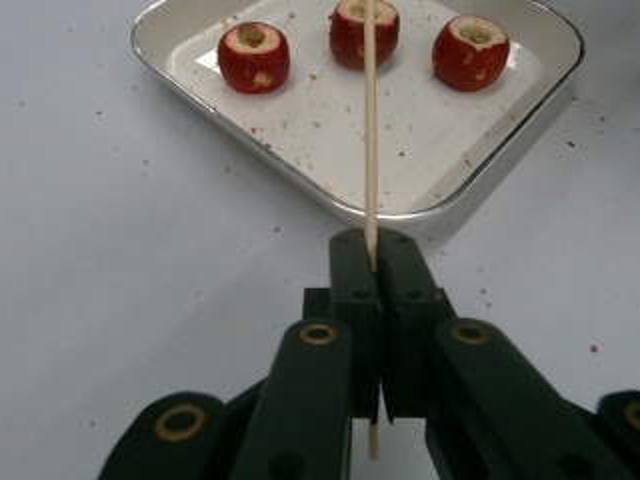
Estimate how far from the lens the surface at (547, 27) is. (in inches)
The surface at (547, 27) sits about 7.7 in away.
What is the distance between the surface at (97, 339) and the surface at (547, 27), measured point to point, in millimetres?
Close to 222 mm.
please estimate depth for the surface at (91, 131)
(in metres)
Roughly 0.169 m.
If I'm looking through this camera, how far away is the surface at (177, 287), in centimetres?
Roughly 13.7 cm from the viewpoint.
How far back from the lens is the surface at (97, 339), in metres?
It's roughly 0.127 m from the lens.
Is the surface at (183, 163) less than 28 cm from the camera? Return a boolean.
True
